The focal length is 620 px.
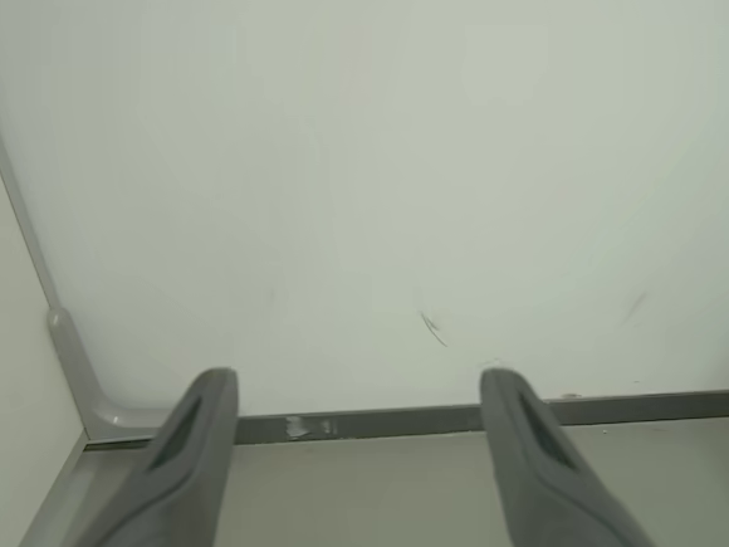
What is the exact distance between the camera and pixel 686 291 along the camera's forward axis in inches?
31.61

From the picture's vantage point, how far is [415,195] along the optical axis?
0.755 metres

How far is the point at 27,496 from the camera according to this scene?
27.97 inches

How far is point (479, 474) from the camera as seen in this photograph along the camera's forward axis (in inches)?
32.40

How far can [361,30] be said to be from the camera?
67.3 cm

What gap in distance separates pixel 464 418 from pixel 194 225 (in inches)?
18.27

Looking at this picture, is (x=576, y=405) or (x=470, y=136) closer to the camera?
(x=470, y=136)

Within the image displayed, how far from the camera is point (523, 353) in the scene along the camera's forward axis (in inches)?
33.48

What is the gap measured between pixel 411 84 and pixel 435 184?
120 millimetres

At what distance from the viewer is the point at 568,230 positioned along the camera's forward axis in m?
0.769

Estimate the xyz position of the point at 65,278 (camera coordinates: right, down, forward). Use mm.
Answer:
(-393, 7, 811)

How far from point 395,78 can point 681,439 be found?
24.70 inches

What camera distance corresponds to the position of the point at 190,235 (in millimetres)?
784

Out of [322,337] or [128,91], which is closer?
[128,91]

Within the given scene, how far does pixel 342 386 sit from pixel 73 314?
0.382 metres

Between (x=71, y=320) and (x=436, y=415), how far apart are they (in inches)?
20.68

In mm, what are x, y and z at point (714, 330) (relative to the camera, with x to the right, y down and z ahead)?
(478, 77, 829)

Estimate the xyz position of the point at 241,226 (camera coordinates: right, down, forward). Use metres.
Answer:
(-0.154, -0.058, 0.779)

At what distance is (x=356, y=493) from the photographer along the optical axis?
0.810 m

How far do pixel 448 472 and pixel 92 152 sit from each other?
612 mm
